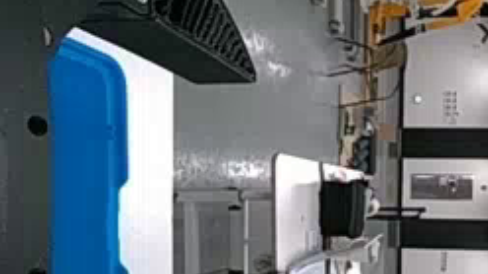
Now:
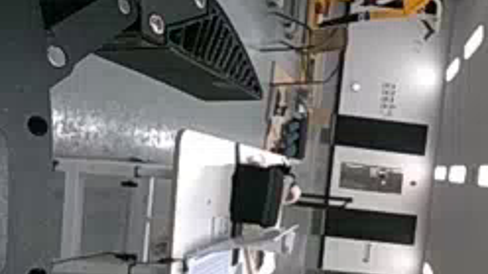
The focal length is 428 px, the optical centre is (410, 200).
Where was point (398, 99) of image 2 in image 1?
[460, 106]
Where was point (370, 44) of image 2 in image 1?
[429, 55]
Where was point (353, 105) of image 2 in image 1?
[416, 117]
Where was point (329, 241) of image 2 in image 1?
[406, 252]
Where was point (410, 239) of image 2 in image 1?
[486, 244]
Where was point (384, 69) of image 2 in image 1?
[444, 78]
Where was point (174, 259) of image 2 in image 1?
[278, 271]
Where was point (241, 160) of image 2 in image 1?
[325, 177]
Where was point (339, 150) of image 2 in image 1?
[407, 163]
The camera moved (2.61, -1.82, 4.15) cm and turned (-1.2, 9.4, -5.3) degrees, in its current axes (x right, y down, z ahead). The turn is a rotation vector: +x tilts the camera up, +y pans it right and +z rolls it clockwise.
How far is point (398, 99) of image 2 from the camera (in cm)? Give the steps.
Same point in image 1: (460, 106)
Lens distortion: small
Corrected for the turn = (460, 106) rotated by (1.2, -9.4, 5.3) degrees = (399, 99)
Disparity in x = 399 - 398 = 1 px, too small to triangulate
Depth by eye ~ 823.2 cm
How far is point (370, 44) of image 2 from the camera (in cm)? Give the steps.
Same point in image 1: (429, 55)
Lens distortion: small
Corrected for the turn = (429, 55) rotated by (1.2, -9.4, 5.3) degrees = (372, 44)
Disparity in x = 372 - 370 = 2 px, too small to triangulate
Depth by eye ~ 809.9 cm
